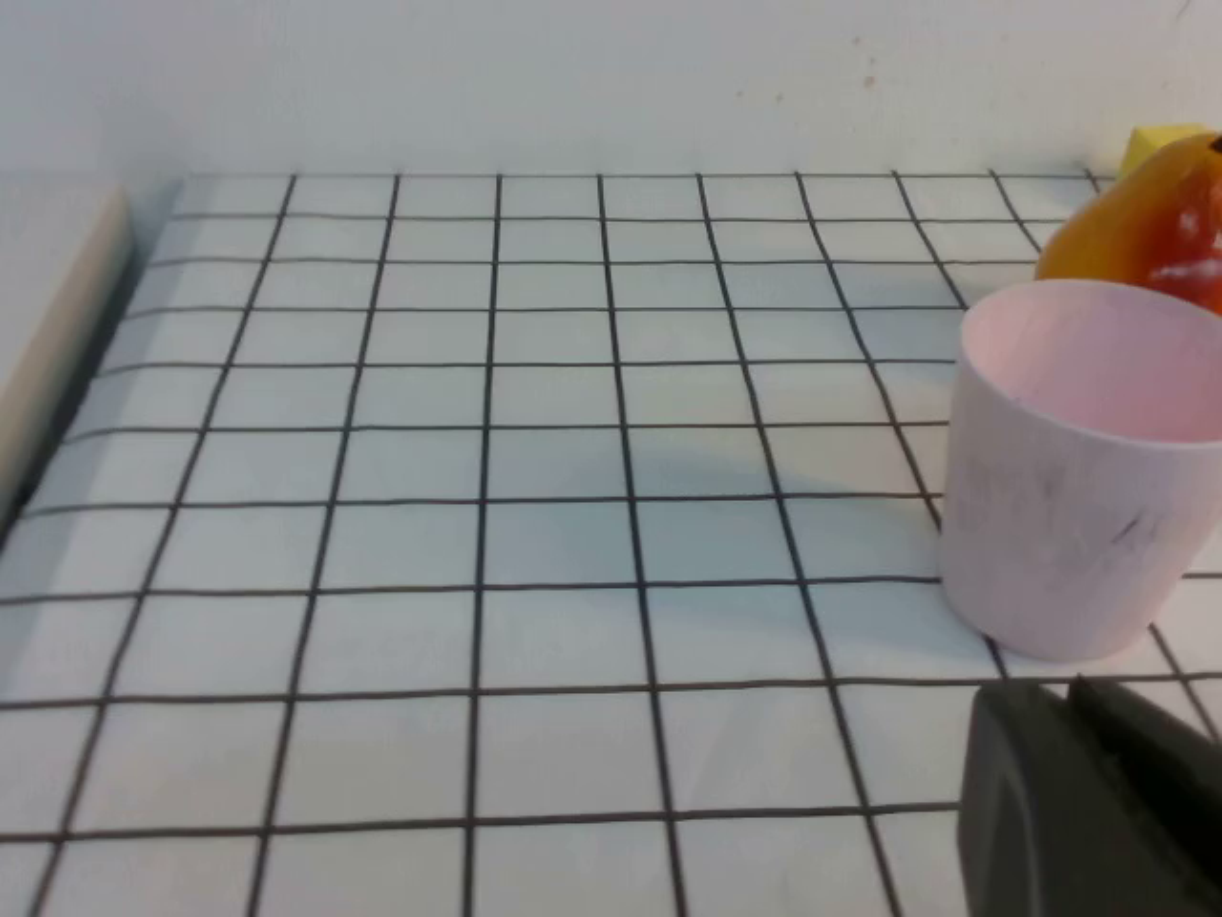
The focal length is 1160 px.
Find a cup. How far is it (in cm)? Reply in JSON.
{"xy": [1081, 467], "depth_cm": 30.0}
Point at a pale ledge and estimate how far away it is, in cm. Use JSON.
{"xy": [48, 331], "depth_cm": 50.6}
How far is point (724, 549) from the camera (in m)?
0.386
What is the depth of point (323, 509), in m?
0.401
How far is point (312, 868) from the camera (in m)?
0.294
